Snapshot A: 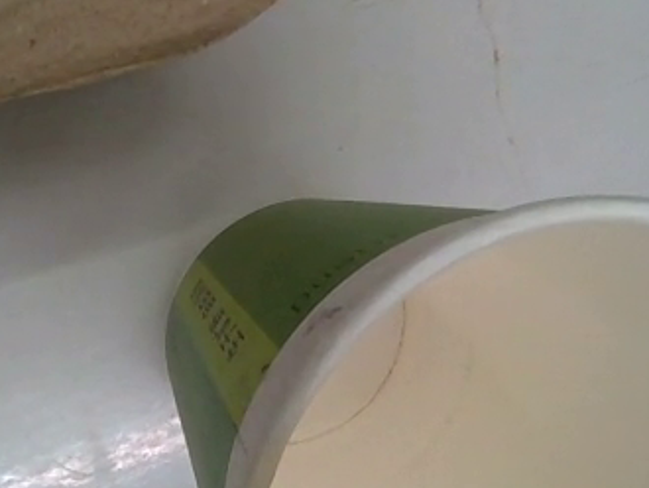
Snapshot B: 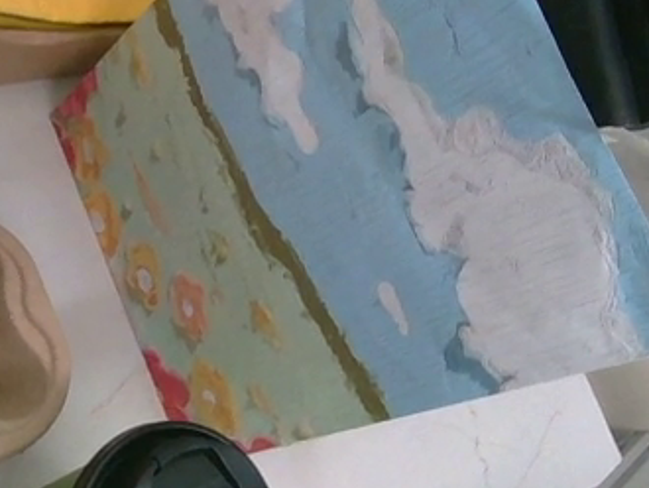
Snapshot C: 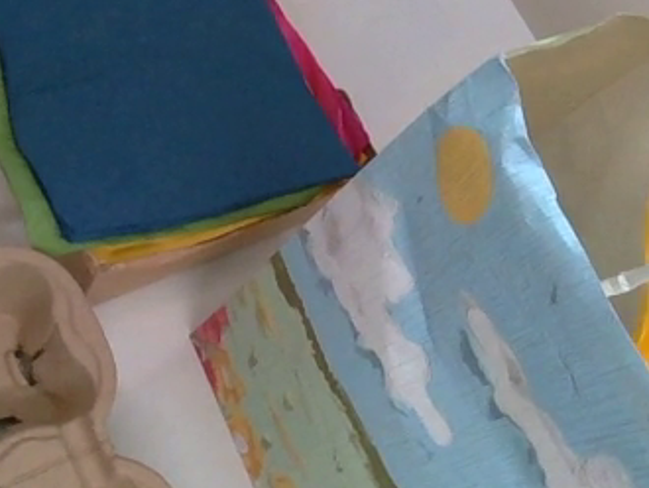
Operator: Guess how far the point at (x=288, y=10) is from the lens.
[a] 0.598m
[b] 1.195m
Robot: a
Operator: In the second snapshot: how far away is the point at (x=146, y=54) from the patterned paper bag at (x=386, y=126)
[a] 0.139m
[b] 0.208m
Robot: a
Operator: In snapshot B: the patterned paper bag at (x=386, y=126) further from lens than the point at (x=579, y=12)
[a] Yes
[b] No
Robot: a
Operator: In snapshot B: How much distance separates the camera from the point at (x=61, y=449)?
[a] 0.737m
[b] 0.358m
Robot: b
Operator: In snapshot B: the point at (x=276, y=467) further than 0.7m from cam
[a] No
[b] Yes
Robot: a
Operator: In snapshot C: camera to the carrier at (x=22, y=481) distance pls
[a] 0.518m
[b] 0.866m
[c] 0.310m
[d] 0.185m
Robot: c
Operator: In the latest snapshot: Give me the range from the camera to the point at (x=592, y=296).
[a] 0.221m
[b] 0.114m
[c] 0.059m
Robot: a
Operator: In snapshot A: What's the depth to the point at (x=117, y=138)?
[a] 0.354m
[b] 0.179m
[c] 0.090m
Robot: b
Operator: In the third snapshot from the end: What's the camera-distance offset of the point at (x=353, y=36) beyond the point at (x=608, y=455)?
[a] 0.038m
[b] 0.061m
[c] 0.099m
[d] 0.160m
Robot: b
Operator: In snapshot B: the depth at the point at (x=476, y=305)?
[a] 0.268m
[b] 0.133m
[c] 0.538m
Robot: a
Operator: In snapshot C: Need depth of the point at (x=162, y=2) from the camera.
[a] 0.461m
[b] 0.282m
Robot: a
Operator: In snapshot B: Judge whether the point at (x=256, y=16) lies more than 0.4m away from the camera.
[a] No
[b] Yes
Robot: a
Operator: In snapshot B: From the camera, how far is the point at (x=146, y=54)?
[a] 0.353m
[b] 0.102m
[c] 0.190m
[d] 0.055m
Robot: a
